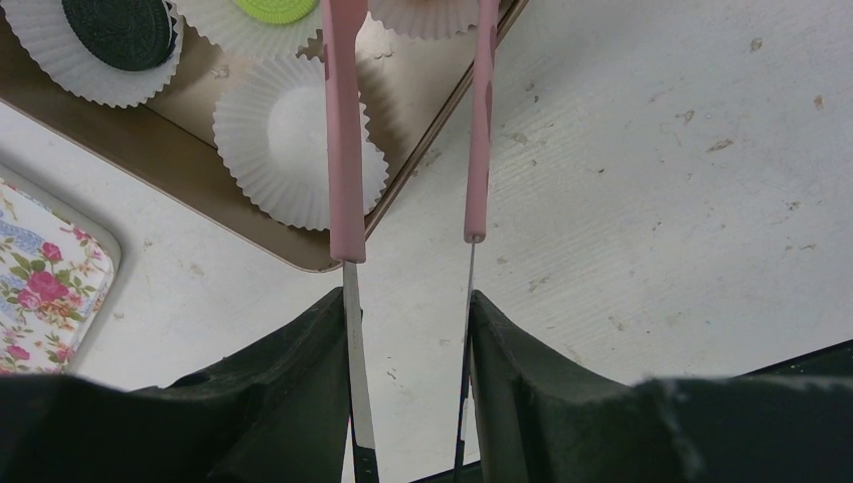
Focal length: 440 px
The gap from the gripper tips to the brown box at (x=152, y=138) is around 152 millimeters.
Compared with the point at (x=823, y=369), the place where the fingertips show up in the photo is higher.
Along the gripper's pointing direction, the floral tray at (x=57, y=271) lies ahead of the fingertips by 79 millimeters.
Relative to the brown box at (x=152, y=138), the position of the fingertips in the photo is lower.
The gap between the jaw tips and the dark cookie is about 178 millimeters.
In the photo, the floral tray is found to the left of the gripper.
